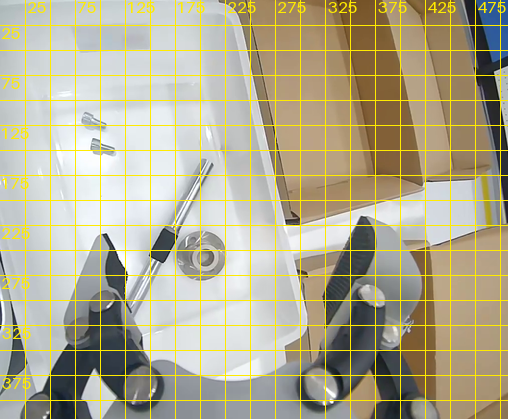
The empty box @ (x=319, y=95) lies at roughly 0.358 m from the camera.
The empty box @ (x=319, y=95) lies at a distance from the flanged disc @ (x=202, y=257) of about 0.284 m.
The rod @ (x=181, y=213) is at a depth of 0.262 m.
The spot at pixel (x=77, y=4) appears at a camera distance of 0.155 m.
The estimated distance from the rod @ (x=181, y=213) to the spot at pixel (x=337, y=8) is 0.395 m.
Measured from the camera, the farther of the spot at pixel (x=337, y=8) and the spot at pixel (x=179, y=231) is the spot at pixel (x=337, y=8).
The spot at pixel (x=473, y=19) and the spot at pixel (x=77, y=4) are 2.081 m apart.
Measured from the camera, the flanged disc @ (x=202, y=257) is 0.269 m away.
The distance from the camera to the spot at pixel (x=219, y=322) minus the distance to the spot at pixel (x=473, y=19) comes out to -1.045 m.
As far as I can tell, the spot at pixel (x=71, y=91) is 0.225 m from the camera.
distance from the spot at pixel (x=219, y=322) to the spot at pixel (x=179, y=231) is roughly 0.112 m
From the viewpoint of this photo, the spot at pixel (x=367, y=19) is 0.334 m away.
